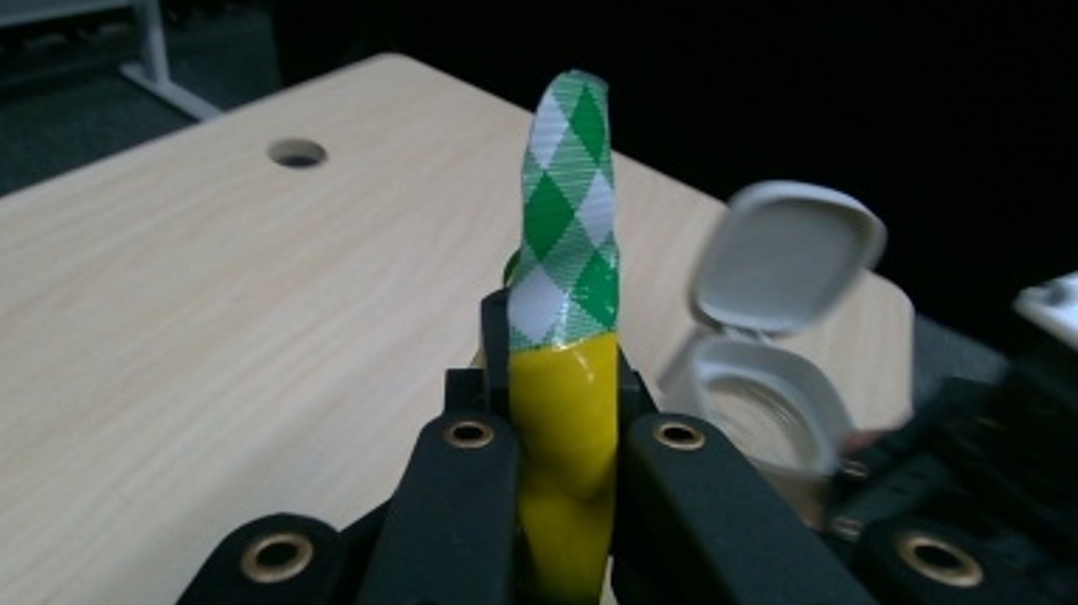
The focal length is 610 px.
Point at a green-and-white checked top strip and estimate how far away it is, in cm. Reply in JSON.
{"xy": [561, 305], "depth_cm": 8.0}
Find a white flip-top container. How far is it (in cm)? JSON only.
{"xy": [797, 240], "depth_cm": 28.3}
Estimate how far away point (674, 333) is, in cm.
45.3
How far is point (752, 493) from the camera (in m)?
0.063
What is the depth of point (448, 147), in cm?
58.1
